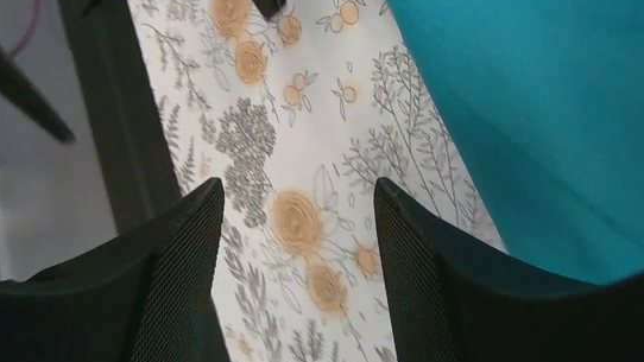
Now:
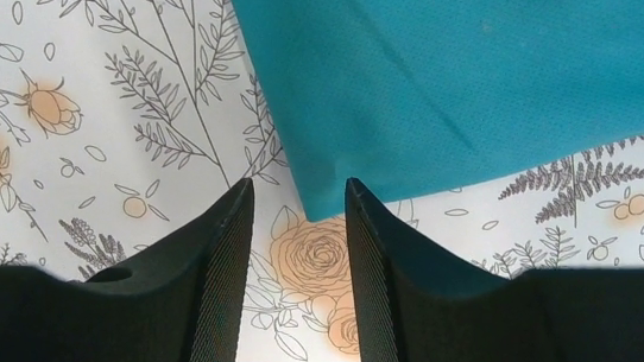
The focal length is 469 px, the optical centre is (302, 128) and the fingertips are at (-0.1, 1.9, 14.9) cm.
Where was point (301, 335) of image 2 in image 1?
out of view
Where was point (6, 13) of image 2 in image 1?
[345, 200]
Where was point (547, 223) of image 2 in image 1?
out of view
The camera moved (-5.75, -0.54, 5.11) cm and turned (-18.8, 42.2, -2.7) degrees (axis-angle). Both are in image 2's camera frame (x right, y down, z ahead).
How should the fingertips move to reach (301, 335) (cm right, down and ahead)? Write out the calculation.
In image 1: out of view, so can't triangulate
Estimated depth ≈ 20.3 cm
Right of the camera = (x - centre x) * depth / focal length = (301 - 302) * 20.3 / 469 = 0.0 cm
Down from the camera = (y - centre y) * depth / focal length = (335 - 128) * 20.3 / 469 = 9.0 cm
From the fingertips = (right, down, depth) - fingertips = (0.0, 9.0, 20.3) - (-0.1, 1.9, 14.9) = (0.1, 7.1, 5.4) cm
Between the fingers? no
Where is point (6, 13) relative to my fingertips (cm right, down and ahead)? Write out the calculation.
In image 1: (345, 200)
Lens distortion: too large to triangulate
Estimated depth ≈ 15.5 cm
Right of the camera ≈ -9.9 cm
Down from the camera ≈ -3.9 cm
From the fingertips = (right, down, depth) - fingertips = (-9.9, -3.9, 15.5) - (-0.1, 1.9, 14.9) = (-9.8, -5.8, 0.6) cm
Between the fingers? no
